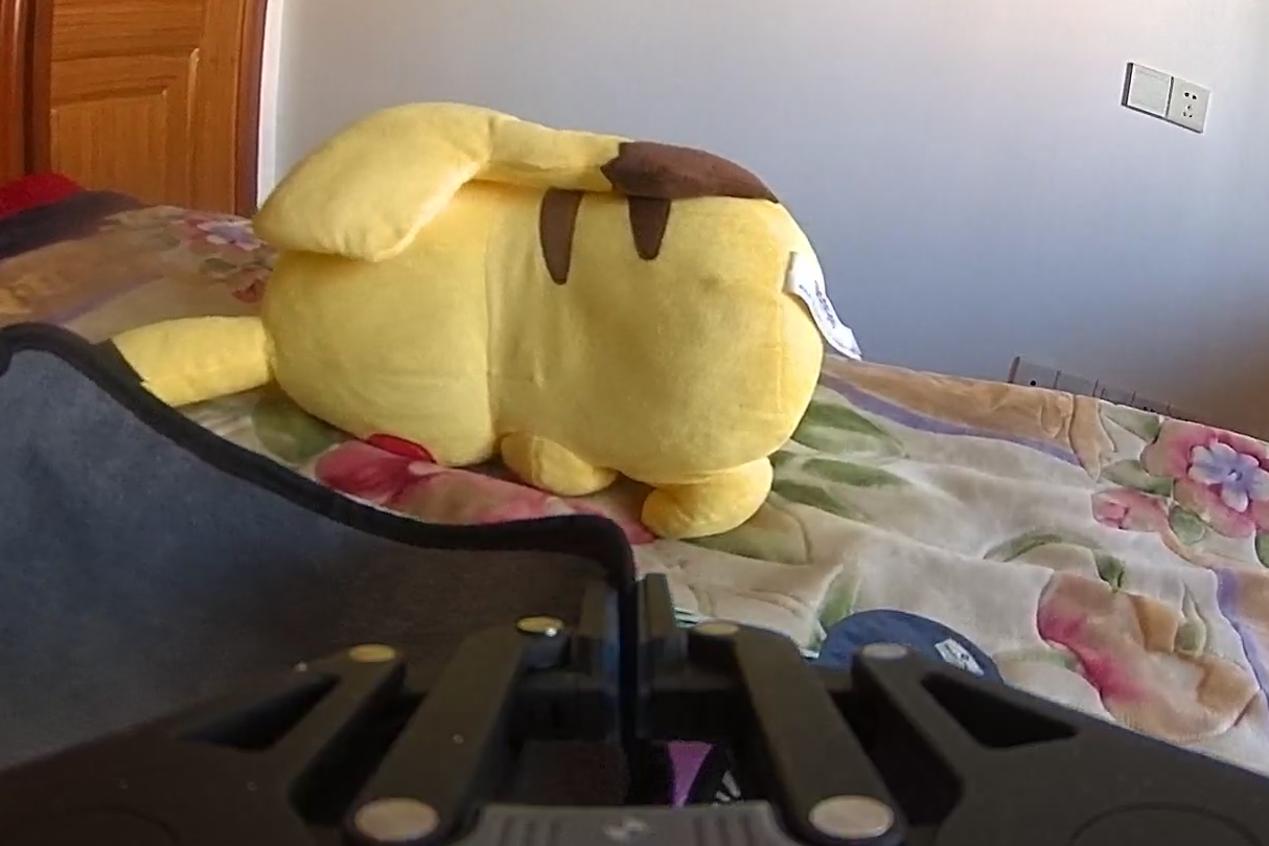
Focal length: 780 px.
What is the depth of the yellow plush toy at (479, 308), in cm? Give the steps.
Real size ≈ 21.9 cm
Endpoints: (439, 460), (529, 123)
Size in pixels = sqrt((529 - 439)^2 + (460 - 123)^2) = 349 px
Depth = focal length * real size / size in pixels = 780 * 21.9 / 349 = 48.9 cm
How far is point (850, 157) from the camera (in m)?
1.31
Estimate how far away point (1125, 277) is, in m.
1.20
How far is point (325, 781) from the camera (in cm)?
6.3
